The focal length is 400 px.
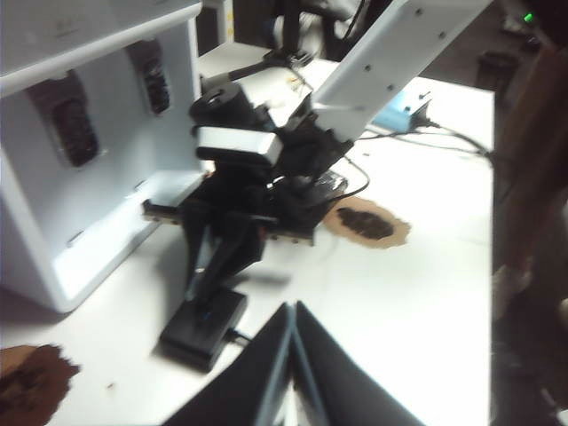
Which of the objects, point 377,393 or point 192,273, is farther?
point 192,273

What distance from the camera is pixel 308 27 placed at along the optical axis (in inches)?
80.41

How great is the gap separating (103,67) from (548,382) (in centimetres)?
117.7

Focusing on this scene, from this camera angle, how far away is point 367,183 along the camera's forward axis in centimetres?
54.5

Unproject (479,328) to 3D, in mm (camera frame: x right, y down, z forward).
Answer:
(178, 109, 384)

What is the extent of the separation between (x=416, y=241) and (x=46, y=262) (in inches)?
14.64

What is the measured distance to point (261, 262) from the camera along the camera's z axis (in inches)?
16.88

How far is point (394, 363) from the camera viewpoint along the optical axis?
1.150 feet

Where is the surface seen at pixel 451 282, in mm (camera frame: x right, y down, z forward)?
(168, 72, 426)

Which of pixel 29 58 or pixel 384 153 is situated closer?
pixel 29 58

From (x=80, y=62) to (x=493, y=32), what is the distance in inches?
167.46

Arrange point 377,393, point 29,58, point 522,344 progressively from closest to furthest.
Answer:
point 377,393 < point 29,58 < point 522,344

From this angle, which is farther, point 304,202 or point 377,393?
point 304,202

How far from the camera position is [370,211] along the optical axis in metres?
0.506

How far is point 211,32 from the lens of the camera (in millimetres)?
1519

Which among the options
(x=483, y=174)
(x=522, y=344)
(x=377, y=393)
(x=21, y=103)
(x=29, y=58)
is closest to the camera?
(x=377, y=393)

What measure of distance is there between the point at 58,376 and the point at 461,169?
0.547 metres

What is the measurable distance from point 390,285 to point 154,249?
253 mm

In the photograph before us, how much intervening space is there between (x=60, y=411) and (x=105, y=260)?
0.140 meters

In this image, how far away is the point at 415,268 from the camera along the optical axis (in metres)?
0.437

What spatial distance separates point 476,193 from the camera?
550 millimetres

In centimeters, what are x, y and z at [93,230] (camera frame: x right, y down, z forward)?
(-21.0, 1.7, 42.8)

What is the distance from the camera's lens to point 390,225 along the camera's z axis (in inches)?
19.18
